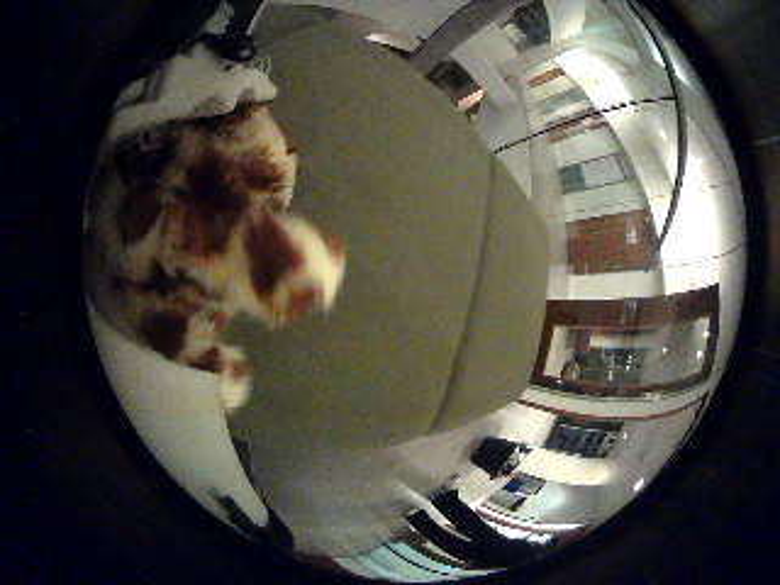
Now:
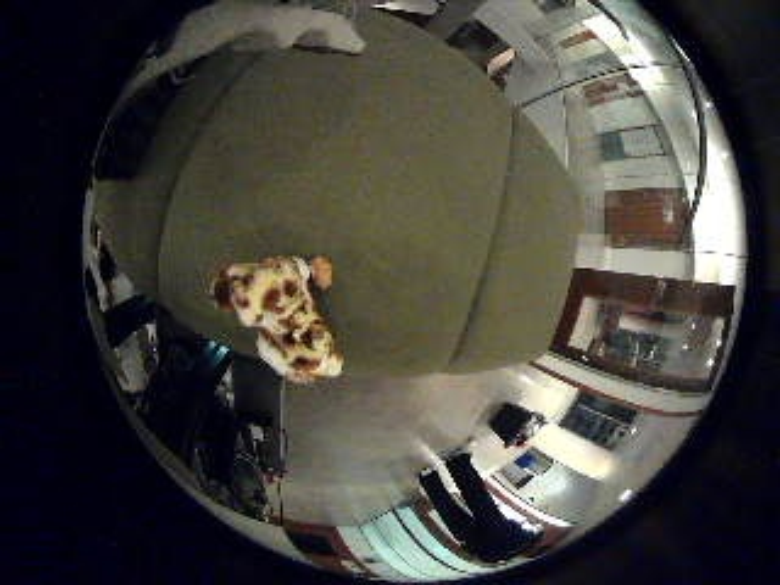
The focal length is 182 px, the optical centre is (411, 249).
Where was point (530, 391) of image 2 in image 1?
[509, 422]
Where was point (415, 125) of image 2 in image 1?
[393, 175]
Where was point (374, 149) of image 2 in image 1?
[343, 205]
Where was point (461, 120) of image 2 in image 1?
[442, 170]
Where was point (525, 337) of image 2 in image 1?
[504, 385]
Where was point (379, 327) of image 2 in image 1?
[352, 411]
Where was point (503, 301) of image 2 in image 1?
[483, 357]
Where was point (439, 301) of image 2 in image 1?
[419, 373]
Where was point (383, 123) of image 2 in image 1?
[357, 171]
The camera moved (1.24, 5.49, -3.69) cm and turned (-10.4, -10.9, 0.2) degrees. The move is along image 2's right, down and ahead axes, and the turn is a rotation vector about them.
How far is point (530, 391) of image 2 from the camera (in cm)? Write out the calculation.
Same point in image 1: (509, 422)
Lens distortion: too large to triangulate
Estimated depth: about 139.4 cm
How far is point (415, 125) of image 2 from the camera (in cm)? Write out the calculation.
Same point in image 1: (393, 175)
Lens distortion: too large to triangulate
Estimated depth: about 26.4 cm
